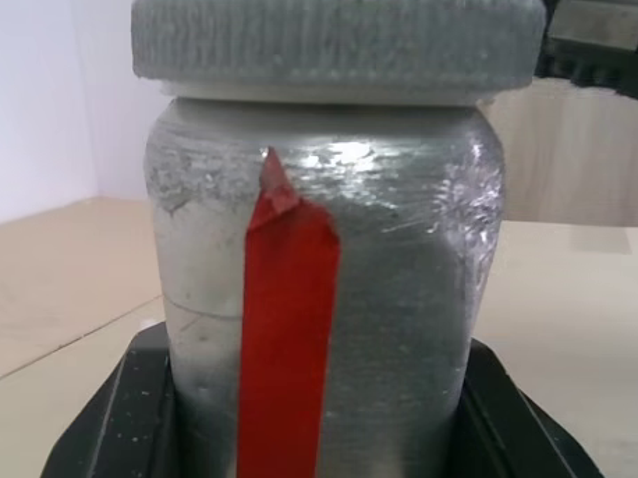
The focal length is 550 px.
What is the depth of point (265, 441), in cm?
6.2
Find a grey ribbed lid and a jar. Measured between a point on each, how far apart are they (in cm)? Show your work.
Grey ribbed lid: at (407, 35), depth ≈ 5.4 cm
Jar: at (293, 68), depth ≈ 5.5 cm
Gap across the image ≈ 1.2 cm
Depth gap = 5.5 − 5.4 = 0.1 cm
Total distance = √(gap across the image² + depth gap²) = √(1.2² + 0.1²) = 1.2 cm
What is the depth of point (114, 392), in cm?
6.9
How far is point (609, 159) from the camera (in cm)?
79.3
